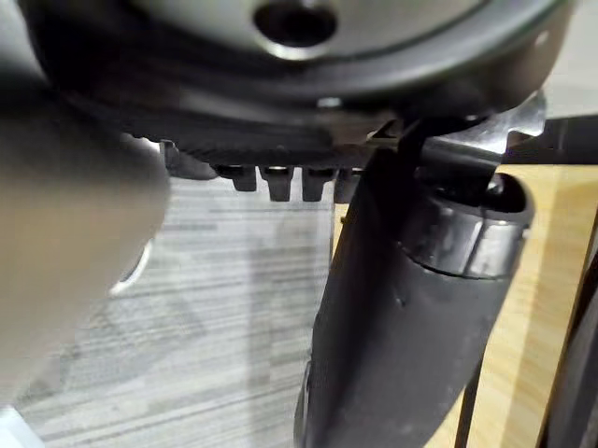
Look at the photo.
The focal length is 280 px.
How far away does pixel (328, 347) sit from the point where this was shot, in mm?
70 millimeters

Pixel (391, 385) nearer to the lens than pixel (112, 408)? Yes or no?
yes

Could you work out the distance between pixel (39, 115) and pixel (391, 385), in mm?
109 millimeters

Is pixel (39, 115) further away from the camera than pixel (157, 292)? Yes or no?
no

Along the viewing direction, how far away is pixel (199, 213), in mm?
652 millimeters

